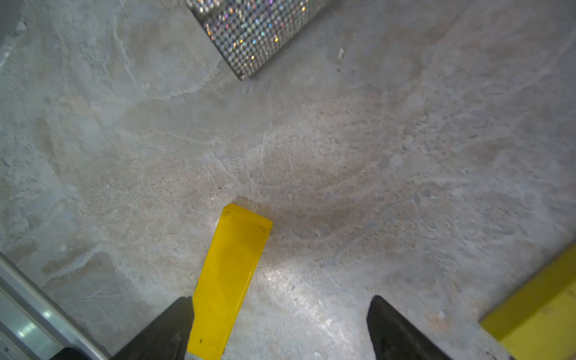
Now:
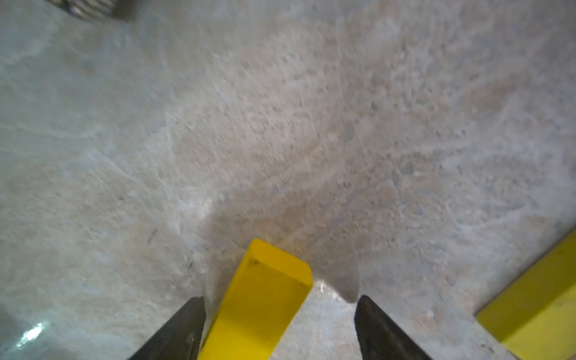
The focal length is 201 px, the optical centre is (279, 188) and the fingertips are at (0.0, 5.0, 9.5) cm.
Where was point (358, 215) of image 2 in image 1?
[387, 222]
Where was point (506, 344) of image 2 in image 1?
[505, 343]
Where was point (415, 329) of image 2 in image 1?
[428, 328]
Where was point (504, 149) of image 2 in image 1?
[498, 187]
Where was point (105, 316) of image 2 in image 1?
[182, 277]
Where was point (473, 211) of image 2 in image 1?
[475, 231]
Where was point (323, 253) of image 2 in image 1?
[358, 249]
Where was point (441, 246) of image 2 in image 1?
[450, 256]
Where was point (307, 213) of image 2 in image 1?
[350, 216]
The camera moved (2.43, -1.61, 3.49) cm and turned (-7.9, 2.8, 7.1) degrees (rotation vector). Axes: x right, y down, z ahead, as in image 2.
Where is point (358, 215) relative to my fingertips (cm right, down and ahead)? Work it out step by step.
Same point in image 1: (387, 222)
Lens distortion: small
Without the rotation = (387, 222) rotated by (7.9, -2.8, -7.1) degrees = (375, 181)
Shift in y = 181 − 215 = -34 px
Pixels from centre = 181 − 188 = -7 px
Depth = (focal length × move down − pixels from centre × move ahead) ÷ shift = (201 × (-1.61) − (-7) × 3.49) ÷ (-34) = (-323.61 − (-24.43)) ÷ (-34) = -299.18 ÷ (-34) = 8.8 cm
Right of the camera = (x − centre x) × depth ÷ focal length = (358 − 279) × 8.8 ÷ 201 = 3.5 cm
Down from the camera = (y − centre y) × depth ÷ focal length = (215 − 188) × 8.8 ÷ 201 = 1.2 cm
Offset = (right, down, depth) − fingertips = (3.5, 1.2, 8.8) − (0.0, 5.0, 9.5) = (3.5, -3.8, -0.7) cm
Would closing now pinch that exact spot? no
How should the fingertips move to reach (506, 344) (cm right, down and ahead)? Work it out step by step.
Same point in image 1: (505, 343)
Lens distortion: small
Without the rotation = (505, 343) rotated by (7.9, -2.8, -7.1) degrees = (481, 273)
Shift in y = 273 − 344 = -71 px
Pixels from centre = 273 − 188 = 85 px
Depth = (focal length × move down − pixels from centre × move ahead) ÷ shift = (201 × (-1.61) − 85 × 3.49) ÷ (-71) = (-323.61 − 296.65) ÷ (-71) = -620.26 ÷ (-71) = 8.7 cm
Right of the camera ≈ 9.9 cm
Down from the camera ≈ 6.3 cm
Offset = (right, down, depth) − fingertips = (9.9, 6.3, 8.7) − (0.0, 5.0, 9.5) = (9.9, 1.3, -0.8) cm
Would closing now pinch that exact spot? no
